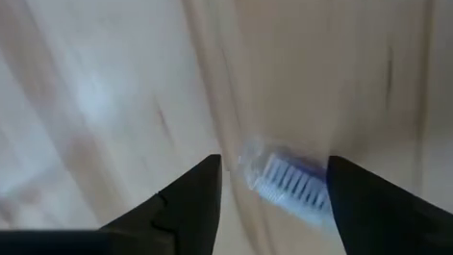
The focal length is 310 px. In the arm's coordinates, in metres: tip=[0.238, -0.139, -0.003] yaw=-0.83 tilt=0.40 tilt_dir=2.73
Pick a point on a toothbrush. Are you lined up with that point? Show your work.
Toothbrush: at (292, 188)
Going straight down, the gripper lands at: (283, 151)
Offset right in the image ≈ 0.006 m
Offset up in the image ≈ -0.016 m
Image right, in the arm's axes = (cos(yaw), sin(yaw)) = (cos(-0.83), sin(-0.83)) = (0.675, -0.738)
Image up, in the arm's axes = (-sin(yaw), cos(yaw)) = (0.738, 0.675)
Move = offset right * image right + offset up * image up = 0.006 * (0.675, -0.738) + (-0.016) * (0.738, 0.675) = (-0.008, -0.015) m
New position = tip + move = (0.238, -0.139) + (-0.008, -0.015) = (0.230, -0.154) m
Length of the move = sqrt((-0.008)^2 + (-0.015)^2) = 0.017 m
Lined up (within 0.02 m)? 0.017 < 0.02, so yes
